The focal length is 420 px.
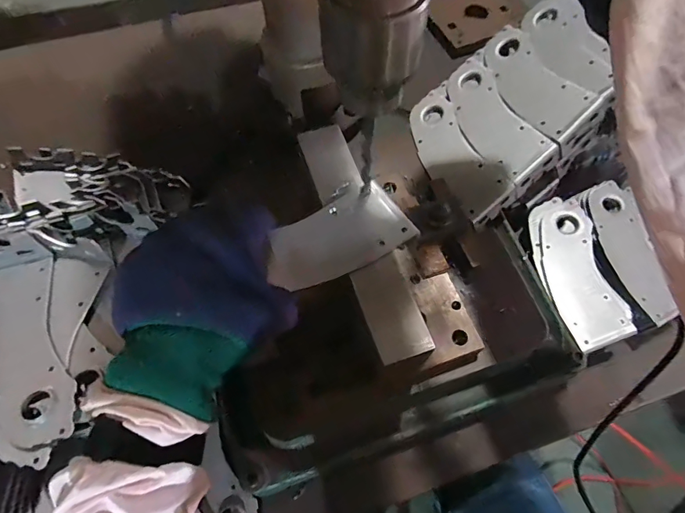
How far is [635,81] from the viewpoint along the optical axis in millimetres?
218

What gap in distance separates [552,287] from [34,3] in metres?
1.29

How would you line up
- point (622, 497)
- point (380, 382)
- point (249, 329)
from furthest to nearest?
1. point (622, 497)
2. point (380, 382)
3. point (249, 329)

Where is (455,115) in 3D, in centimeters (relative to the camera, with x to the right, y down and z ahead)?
(13.8, -17.0, 51.1)

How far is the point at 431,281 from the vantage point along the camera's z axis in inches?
16.26

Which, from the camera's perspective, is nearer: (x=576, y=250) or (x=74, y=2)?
(x=576, y=250)

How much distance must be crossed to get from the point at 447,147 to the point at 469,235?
12.7 centimetres

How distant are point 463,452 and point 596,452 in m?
0.91

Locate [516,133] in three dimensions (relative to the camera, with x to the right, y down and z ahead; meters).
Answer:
(0.199, -0.139, 0.474)

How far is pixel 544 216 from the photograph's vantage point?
0.50 metres

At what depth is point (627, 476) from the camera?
1.02 meters

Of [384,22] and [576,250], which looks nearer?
[384,22]

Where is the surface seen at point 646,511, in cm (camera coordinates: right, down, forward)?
(77.2, 64.7, 99.1)

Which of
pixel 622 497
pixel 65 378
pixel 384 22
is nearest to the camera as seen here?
pixel 384 22

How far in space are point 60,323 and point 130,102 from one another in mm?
438

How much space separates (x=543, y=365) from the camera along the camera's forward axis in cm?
42.9

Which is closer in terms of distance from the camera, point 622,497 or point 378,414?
point 378,414

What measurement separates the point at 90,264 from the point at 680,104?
1.467ft

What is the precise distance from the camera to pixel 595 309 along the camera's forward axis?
44.3 cm

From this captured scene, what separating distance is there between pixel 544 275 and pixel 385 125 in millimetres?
268

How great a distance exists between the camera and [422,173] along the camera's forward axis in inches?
19.59

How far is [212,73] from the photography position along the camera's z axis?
2.178 ft

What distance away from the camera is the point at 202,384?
0.26 meters
